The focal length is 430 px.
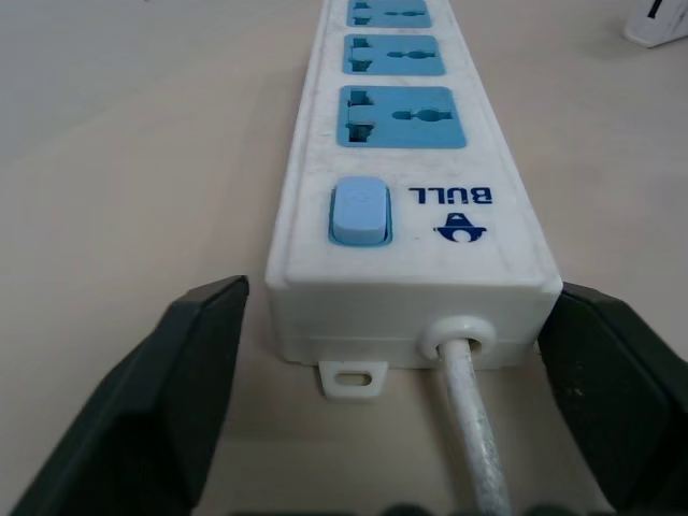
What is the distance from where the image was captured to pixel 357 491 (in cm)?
8.5

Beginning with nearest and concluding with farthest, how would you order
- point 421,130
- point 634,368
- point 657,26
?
point 634,368 → point 421,130 → point 657,26

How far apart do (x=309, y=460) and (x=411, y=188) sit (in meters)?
0.06

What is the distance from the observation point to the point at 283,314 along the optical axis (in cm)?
8.8

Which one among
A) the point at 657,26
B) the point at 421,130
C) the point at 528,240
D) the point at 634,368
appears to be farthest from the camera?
the point at 657,26

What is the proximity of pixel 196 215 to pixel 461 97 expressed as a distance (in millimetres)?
91

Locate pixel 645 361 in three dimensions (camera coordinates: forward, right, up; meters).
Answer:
(0.063, 0.046, -0.015)

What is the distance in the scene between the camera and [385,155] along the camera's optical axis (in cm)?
10.3

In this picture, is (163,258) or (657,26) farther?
(657,26)

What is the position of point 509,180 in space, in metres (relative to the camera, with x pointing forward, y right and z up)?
(0.098, 0.038, 0.018)

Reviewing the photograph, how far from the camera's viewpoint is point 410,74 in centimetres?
13.1

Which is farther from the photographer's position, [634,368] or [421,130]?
[421,130]

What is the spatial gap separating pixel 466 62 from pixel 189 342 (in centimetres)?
12.1

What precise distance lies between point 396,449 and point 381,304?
3.3 centimetres

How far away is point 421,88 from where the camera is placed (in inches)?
4.87

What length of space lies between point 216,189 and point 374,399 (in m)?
0.09

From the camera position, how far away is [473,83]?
5.04 inches

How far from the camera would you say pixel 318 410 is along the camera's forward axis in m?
0.10

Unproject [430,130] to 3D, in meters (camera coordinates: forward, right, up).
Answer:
(0.110, 0.023, 0.034)

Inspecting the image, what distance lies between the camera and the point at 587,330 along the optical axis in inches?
2.98

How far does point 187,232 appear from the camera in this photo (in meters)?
0.14

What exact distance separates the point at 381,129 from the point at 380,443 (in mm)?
77

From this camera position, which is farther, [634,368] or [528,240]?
[528,240]
